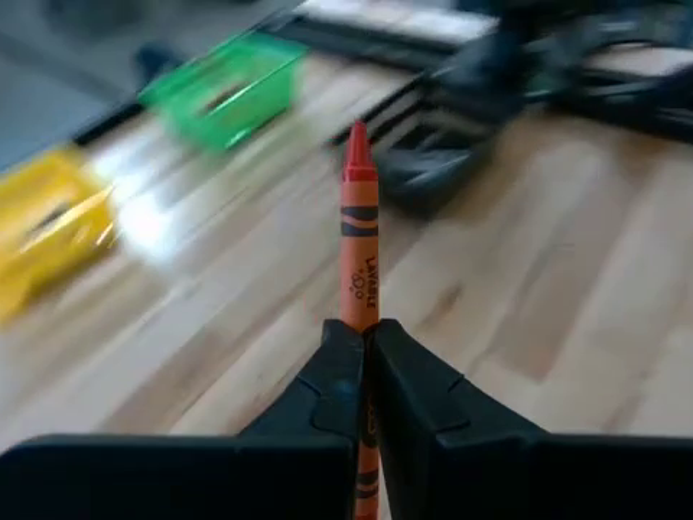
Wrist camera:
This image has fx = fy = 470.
How much more remote from the camera is point x=172, y=38 than point x=98, y=395?
Answer: 267.6 cm
how far away is the orange crayon at x=357, y=233 from the camera in this shot
Answer: 9.9 cm
Which is further into the scene, point x=650, y=51 or point x=259, y=240?
Answer: Point x=650, y=51
